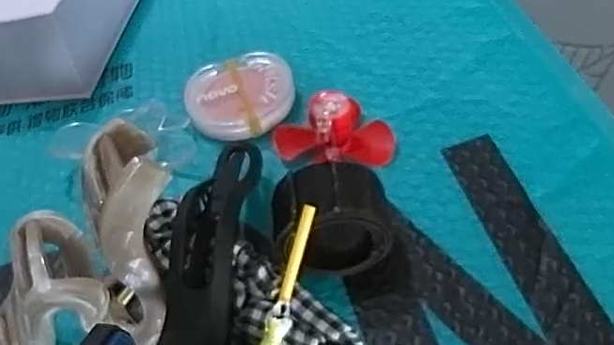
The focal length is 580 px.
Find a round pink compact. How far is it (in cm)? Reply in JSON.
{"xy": [241, 97], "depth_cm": 27.3}
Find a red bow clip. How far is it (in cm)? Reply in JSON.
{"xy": [335, 134], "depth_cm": 24.3}
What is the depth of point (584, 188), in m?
0.239
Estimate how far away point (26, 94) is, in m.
0.289
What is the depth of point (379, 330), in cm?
20.5
